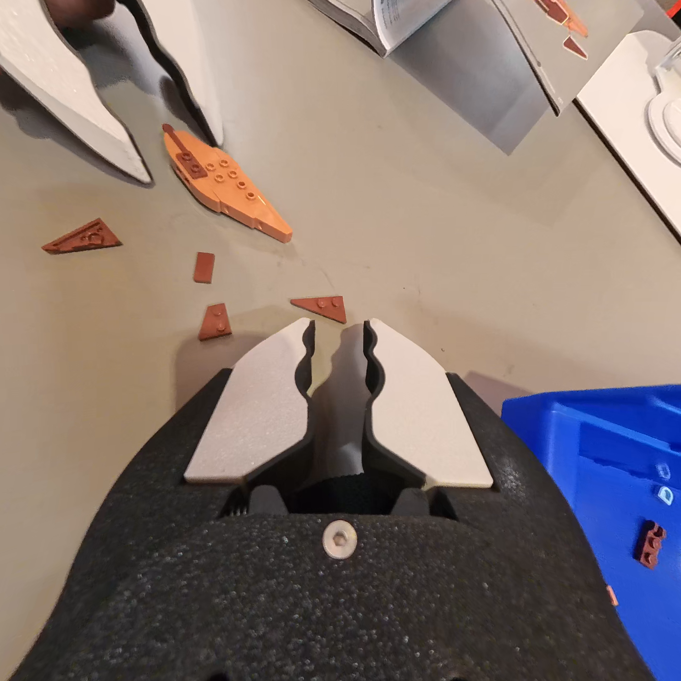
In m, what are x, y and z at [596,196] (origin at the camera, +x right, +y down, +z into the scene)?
(0.192, -0.108, 0.214)

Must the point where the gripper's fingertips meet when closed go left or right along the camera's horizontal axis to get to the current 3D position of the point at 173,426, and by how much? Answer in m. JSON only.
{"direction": "left", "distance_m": 0.043}

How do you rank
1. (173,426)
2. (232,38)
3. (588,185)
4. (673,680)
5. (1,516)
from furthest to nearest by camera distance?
(588,185) → (232,38) → (673,680) → (1,516) → (173,426)

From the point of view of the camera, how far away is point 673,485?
0.522 feet

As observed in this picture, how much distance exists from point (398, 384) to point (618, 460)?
5.56 inches

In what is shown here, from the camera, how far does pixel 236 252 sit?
155 millimetres

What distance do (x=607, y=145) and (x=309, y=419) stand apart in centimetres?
32.5

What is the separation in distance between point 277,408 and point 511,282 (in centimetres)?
17.2

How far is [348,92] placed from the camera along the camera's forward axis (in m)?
0.196

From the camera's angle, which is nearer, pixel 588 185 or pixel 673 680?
pixel 673 680

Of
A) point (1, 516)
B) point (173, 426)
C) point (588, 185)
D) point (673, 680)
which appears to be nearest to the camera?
point (173, 426)

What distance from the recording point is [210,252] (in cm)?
15.2

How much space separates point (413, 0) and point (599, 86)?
0.563 ft

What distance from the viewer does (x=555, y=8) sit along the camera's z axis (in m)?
0.172

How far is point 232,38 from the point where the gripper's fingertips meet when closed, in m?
0.209

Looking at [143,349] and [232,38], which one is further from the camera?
[232,38]

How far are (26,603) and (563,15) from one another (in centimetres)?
39.4

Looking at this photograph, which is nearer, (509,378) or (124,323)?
(124,323)

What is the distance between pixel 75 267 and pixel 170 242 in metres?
0.044

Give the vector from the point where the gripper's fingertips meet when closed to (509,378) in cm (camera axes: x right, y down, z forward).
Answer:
(9.8, 3.1, 2.0)

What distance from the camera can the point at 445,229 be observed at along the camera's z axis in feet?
0.600

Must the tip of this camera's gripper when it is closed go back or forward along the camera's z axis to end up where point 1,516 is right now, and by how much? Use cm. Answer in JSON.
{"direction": "back", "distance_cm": 3.3}

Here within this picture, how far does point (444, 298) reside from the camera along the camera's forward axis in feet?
0.559

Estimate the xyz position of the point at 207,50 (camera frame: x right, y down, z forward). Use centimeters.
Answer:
(-8.6, -18.6, 18.4)

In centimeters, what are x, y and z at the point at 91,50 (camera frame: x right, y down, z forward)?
(-14.7, -17.1, 16.8)

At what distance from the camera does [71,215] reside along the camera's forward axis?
14.4 centimetres

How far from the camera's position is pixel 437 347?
16.2 centimetres
